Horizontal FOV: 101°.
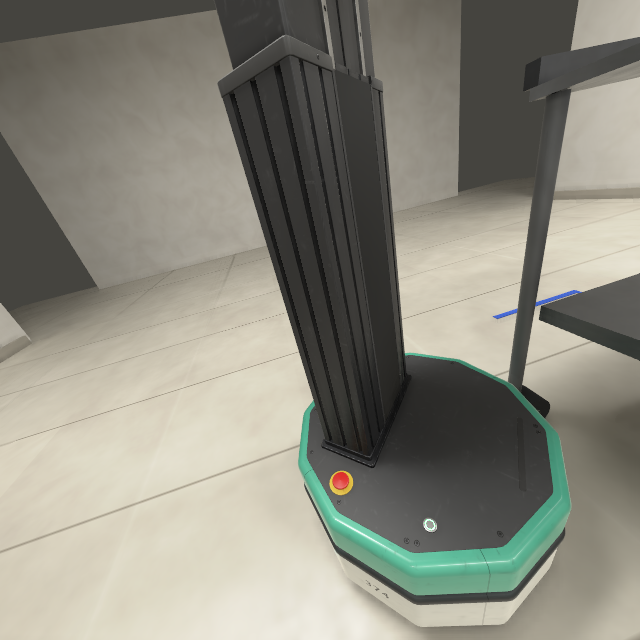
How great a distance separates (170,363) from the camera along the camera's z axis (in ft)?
5.460

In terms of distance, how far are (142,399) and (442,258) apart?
7.984ft

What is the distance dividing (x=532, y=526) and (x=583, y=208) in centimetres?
372.0

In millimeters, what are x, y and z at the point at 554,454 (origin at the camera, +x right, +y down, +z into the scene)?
(434, 249, 482)

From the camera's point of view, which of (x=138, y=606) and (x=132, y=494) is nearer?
(x=138, y=606)

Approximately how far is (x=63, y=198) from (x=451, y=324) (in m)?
6.061

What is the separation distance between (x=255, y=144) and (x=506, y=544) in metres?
0.663

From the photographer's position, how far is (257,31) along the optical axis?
0.278 metres

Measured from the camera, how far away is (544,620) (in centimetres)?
47.3

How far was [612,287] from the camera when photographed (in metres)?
0.651

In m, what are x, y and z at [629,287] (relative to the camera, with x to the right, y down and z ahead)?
(0.754, -0.079, 0.635)

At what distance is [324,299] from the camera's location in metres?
0.393

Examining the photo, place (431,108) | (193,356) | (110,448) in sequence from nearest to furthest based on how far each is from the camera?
(110,448) → (193,356) → (431,108)

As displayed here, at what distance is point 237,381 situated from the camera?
1.333 meters

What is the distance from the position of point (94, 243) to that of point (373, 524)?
6.096 meters

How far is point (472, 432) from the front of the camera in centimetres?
55.3

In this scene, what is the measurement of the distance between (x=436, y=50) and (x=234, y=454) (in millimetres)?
6875

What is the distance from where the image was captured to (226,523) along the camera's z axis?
73.7 cm

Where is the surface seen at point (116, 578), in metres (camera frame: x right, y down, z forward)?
(-0.527, 0.670, 0.676)

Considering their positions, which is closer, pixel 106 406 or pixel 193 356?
pixel 106 406

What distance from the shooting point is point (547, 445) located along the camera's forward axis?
49.8 centimetres

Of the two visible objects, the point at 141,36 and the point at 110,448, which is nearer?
the point at 110,448

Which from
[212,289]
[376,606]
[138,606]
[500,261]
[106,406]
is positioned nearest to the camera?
[376,606]
